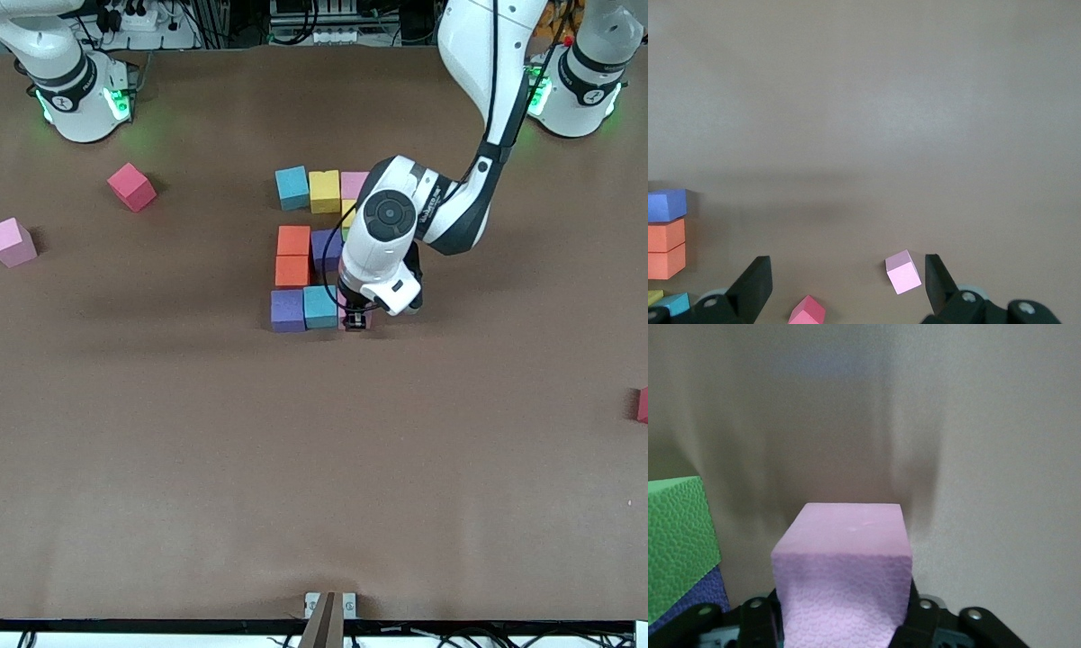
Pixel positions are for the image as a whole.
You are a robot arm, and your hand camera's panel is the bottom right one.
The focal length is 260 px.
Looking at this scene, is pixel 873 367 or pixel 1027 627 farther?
pixel 1027 627

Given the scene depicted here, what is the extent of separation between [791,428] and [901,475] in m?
0.071

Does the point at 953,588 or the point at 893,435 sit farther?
the point at 953,588

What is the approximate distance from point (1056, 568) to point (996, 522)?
56mm

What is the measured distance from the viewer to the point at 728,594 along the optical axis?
0.189 meters

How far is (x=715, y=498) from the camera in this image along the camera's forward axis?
16.8 cm

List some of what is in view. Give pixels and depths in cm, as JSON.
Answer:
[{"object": "pink block", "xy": [845, 574], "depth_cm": 11.4}]

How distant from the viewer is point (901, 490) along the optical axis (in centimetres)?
16.3

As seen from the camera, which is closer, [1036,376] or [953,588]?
[1036,376]

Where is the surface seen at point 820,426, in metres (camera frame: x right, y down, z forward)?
(-0.027, -0.037, 0.153)

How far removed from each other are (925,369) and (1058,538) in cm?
13.7

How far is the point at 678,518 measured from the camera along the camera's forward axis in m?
0.145

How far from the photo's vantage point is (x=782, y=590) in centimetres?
11.8

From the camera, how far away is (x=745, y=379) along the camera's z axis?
0.147m

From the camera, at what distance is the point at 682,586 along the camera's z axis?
0.146m

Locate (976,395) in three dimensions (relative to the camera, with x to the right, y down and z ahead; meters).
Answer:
(0.061, -0.053, 0.146)

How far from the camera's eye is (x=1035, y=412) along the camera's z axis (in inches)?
5.81

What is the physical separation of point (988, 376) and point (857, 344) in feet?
0.241
